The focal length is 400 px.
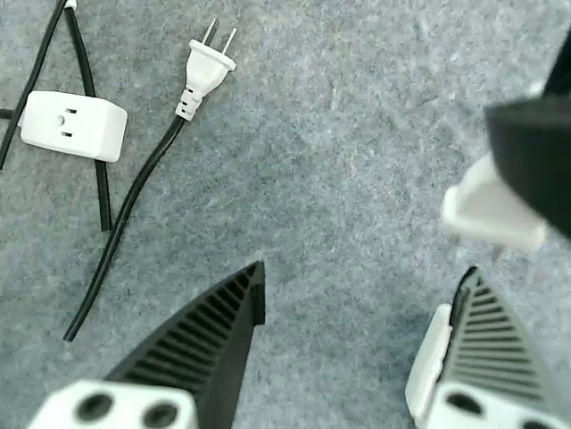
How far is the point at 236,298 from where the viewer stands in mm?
111

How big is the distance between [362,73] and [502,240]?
128mm

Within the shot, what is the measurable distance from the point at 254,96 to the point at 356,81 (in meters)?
0.05

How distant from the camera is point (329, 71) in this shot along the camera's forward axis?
0.673 ft

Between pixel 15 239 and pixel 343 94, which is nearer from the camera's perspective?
pixel 343 94

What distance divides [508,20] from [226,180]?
0.16 meters

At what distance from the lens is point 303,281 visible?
20.1 cm

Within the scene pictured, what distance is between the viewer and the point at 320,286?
0.20m

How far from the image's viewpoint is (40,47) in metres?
0.23

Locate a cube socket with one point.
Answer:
[71, 124]

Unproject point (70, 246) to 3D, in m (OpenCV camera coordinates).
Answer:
(-0.117, 0.016, 0.222)

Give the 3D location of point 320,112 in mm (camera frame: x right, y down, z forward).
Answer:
(18, -53, 204)

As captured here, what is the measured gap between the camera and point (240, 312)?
0.11 m

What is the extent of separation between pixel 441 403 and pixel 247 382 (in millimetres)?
147

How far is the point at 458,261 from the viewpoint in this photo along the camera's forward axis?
190 mm

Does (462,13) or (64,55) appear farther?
(64,55)

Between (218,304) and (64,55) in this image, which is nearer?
(218,304)

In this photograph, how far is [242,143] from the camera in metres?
0.21
